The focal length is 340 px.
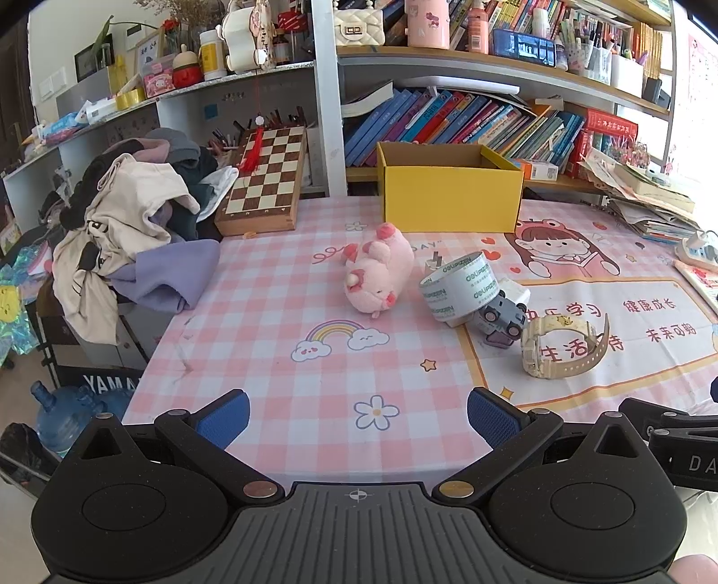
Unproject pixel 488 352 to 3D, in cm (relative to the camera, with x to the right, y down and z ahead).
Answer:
(13.9, 4.6, 34.0)

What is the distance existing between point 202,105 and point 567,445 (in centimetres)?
110.9

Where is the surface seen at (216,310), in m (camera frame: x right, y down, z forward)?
(-0.190, 0.000, 0.418)

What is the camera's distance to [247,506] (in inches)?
2.15

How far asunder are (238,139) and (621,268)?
92.5 cm

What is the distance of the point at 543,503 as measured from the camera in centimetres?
5.0

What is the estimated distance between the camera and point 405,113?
66.9 cm

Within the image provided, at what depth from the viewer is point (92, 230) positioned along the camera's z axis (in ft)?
1.43

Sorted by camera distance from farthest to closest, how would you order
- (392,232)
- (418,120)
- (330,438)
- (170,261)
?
(418,120) → (170,261) → (392,232) → (330,438)

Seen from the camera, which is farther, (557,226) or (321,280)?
(557,226)

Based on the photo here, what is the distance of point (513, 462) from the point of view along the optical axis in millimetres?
66

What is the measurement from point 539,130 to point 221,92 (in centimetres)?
89.1

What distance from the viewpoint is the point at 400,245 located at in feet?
1.26

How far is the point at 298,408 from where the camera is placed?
30.0 centimetres

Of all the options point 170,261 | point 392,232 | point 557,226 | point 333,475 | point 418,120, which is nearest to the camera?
point 333,475

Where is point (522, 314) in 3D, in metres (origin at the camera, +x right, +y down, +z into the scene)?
(0.174, 0.005, 0.330)

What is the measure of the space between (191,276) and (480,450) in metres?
0.41

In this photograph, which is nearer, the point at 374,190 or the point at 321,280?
the point at 321,280

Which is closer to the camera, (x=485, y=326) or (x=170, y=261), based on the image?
(x=485, y=326)

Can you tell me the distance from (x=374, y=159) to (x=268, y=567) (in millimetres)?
808

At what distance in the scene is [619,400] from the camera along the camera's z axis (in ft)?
0.88

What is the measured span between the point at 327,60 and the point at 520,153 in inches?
20.21

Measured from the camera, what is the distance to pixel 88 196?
1.542 ft
